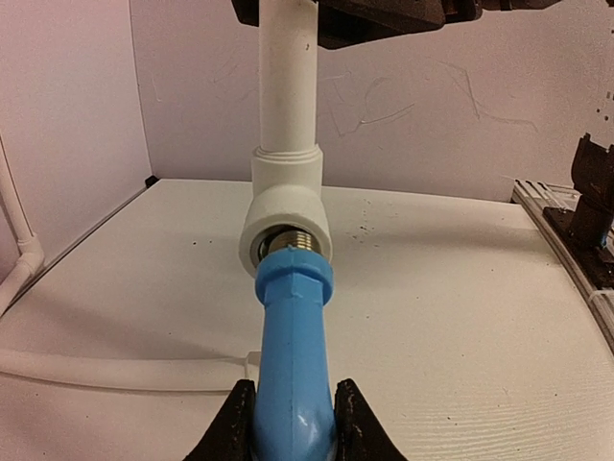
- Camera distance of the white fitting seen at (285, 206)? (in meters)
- 0.12 meters.
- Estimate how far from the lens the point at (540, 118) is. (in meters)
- 0.45 meters.
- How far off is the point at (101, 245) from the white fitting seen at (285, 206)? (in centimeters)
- 42 centimeters.
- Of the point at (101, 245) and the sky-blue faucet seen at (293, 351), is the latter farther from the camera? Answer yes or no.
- No.
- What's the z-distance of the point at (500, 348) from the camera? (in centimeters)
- 25 centimeters.
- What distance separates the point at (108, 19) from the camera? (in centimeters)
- 45 centimeters.
